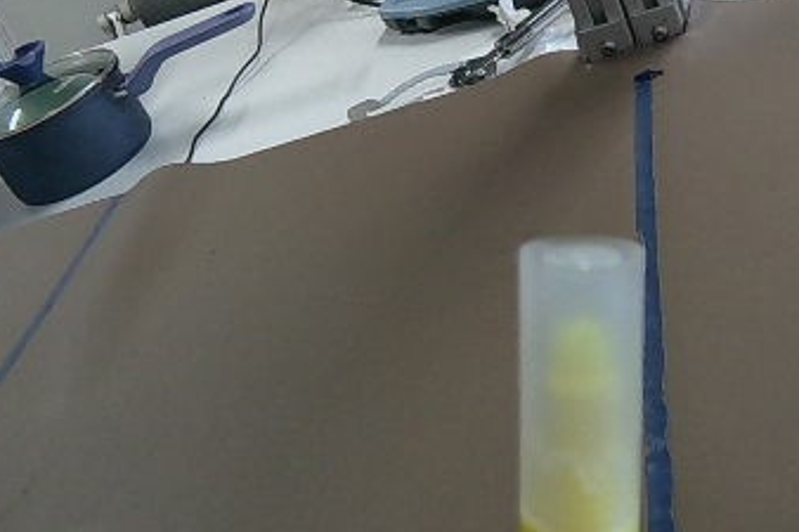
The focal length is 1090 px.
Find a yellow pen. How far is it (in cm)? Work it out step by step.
Location: (580, 284)
Endpoints: (521, 479), (639, 479)
Span in the image = 639 − 521 = 118 px
Actual span ≈ 1.5 cm
Depth = focal length × actual span ÷ span in the image = 1090 × 1.5 ÷ 118 = 13.9 cm
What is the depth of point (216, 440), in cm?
51.5
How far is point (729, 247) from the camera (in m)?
0.489
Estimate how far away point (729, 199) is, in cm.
51.7
